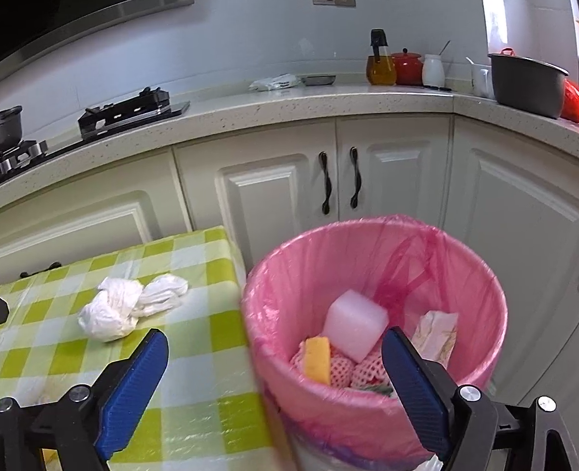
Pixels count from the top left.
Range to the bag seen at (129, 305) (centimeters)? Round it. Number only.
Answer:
30
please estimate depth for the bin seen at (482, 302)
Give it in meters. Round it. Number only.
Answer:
0.24
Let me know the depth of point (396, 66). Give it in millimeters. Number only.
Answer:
815
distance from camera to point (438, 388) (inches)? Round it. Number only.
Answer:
3
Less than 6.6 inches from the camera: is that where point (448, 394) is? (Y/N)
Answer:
Y.
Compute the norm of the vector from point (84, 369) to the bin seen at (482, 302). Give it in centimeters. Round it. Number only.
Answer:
43
